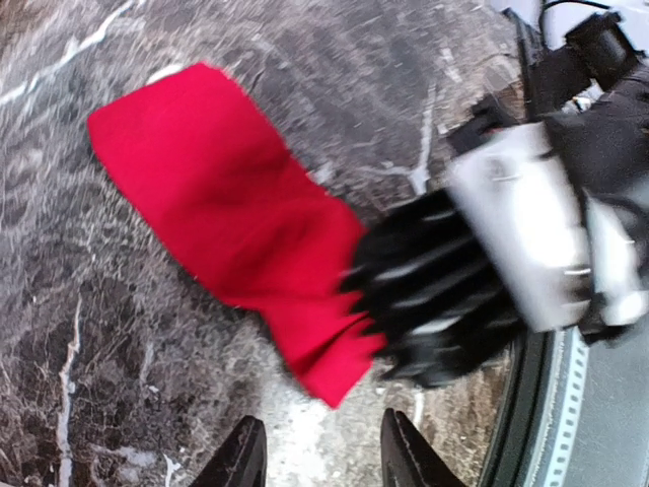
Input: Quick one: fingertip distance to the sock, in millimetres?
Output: 93
